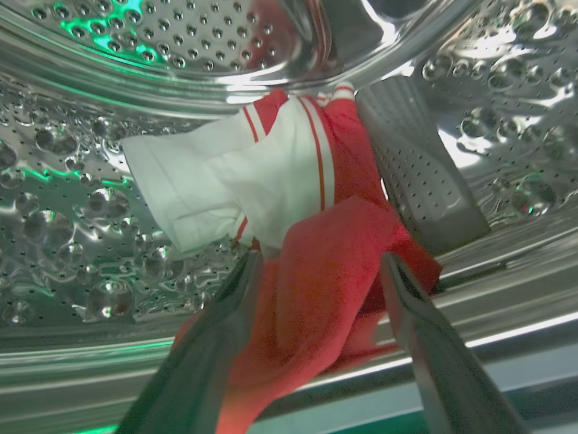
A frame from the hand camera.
Please report the distance between the lens and the steel drum at (32, 211). A rough figure will do.
=> 21 centimetres
What's the camera depth reading for the surface at (125, 126)? A rough figure will do.
=> 27 centimetres
Please compute the straight-line distance between the steel drum at (32, 211) and the surface at (121, 163). A rough figure will do.
=> 7 centimetres
Along the viewing direction, how far away is the surface at (267, 85)? A rough figure will do.
=> 28 centimetres
distance from the surface at (125, 126) to the surface at (267, 85)? A rough figure will do.
=> 13 centimetres
